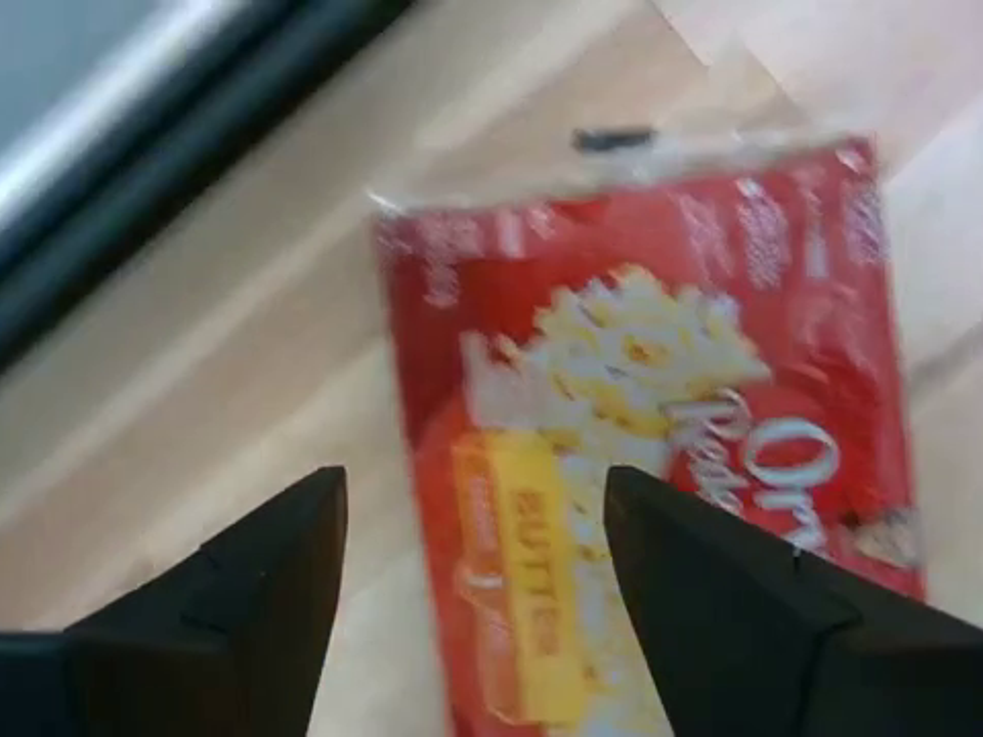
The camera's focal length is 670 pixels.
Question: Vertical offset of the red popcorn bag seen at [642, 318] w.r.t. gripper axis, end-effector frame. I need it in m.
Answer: Looking through the wrist camera, the vertical separation between the gripper's forward line and the red popcorn bag seen at [642, 318] is 0.020 meters up.

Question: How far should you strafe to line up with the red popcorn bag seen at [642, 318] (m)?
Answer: The lateral offset of the red popcorn bag seen at [642, 318] from the gripper fingertips is 0.034 meters to the right.

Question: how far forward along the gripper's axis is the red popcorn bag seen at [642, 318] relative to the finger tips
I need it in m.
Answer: Along the tool axis, the red popcorn bag seen at [642, 318] sits beyond the tool tip by 0.033 meters.

